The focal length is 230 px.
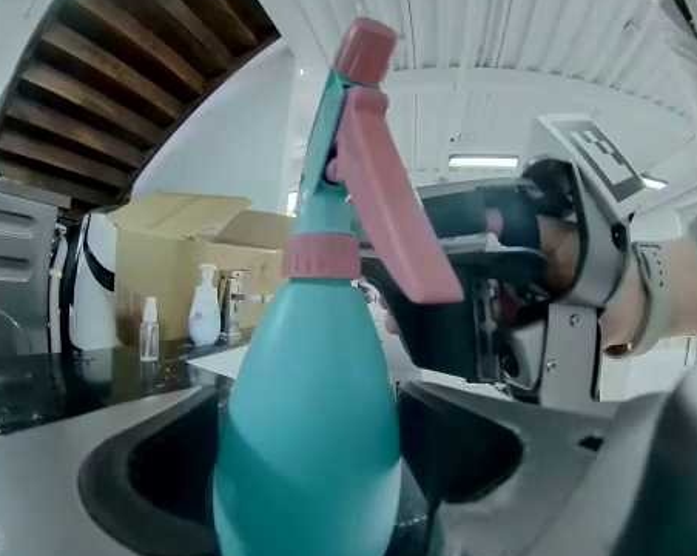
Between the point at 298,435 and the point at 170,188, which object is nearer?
the point at 298,435

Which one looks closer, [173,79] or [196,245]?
[196,245]

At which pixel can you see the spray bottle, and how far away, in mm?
[310,439], 56 mm

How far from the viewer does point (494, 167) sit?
2652 mm

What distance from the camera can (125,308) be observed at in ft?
1.828

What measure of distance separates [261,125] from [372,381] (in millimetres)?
1636

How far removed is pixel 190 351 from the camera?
1.185 ft

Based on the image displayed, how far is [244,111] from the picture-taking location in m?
1.279

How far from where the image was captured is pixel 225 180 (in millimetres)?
1273

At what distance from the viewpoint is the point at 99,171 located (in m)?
1.097

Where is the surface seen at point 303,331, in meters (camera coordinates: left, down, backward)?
(0.013, 0.016, -0.067)

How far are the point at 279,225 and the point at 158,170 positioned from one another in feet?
4.766

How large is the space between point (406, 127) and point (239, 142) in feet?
6.517

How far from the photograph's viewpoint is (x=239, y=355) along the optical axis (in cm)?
42.5

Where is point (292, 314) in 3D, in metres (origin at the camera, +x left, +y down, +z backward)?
(0.017, 0.012, -0.069)

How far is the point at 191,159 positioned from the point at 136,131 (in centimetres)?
49.4

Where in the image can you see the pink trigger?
[401,222]

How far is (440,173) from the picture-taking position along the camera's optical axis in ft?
10.907

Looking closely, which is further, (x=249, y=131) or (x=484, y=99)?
(x=484, y=99)
